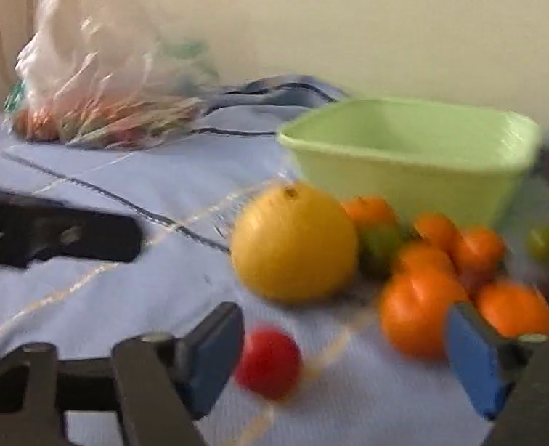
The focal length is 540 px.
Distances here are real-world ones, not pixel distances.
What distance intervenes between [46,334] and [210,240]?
12.1 cm

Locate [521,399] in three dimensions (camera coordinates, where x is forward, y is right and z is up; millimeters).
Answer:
(70, 35, -27)

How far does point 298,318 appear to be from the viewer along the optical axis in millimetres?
269

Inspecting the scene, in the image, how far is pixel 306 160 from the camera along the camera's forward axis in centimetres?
34.1

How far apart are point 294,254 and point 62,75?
1.247 feet

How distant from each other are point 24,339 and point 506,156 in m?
0.371

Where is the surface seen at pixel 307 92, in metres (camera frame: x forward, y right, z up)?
(0.530, 0.032, 0.130)

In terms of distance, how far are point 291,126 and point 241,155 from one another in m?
0.090

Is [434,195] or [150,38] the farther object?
[150,38]

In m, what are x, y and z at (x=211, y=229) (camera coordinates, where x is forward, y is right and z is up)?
(0.355, -0.041, -0.004)

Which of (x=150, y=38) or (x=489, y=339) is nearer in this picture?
(x=489, y=339)

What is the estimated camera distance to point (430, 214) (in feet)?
1.016

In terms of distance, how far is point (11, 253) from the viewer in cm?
13.7

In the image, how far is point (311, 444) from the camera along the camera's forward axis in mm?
198

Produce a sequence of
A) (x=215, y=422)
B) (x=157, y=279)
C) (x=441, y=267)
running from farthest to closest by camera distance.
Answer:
(x=157, y=279) > (x=441, y=267) > (x=215, y=422)

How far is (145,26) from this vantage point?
1.680ft

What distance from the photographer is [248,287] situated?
0.267 metres

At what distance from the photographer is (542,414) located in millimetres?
66

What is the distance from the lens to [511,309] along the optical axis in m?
0.214

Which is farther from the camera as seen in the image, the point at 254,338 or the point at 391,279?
the point at 391,279

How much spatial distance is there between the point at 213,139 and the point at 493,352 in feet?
1.412

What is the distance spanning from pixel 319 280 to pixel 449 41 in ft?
0.972

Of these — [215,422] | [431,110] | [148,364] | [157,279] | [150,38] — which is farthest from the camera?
[150,38]
